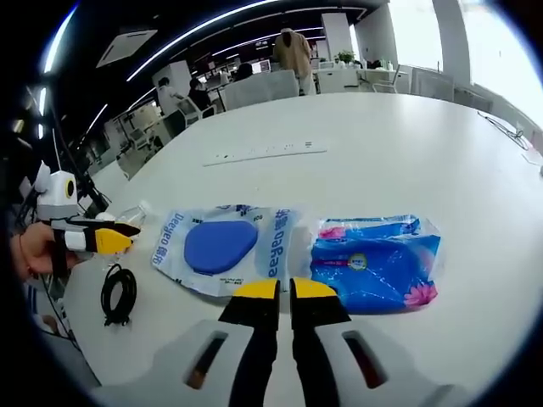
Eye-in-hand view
<question>does point (260, 242) sit closer to the lens than point (319, 287) does</question>
<answer>No.</answer>
<question>Estimate the camera's range to point (372, 75). (in cm) Round it. Leave out the unit.</question>
<answer>246</answer>
<question>Camera-to-point (127, 170) range (cm)? Round it. Leave out the unit.</question>
<answer>317</answer>
<question>Guess how far point (361, 314) is from the lens. (in cm) Round it. Leave out the unit.</question>
<answer>12</answer>
